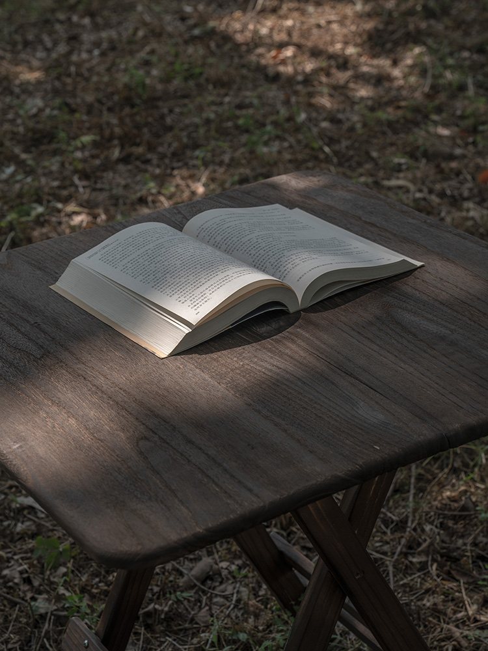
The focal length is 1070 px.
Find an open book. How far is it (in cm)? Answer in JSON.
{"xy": [218, 272], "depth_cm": 82.4}
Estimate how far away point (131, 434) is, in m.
0.723
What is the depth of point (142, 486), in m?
0.685
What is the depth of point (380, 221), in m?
0.983
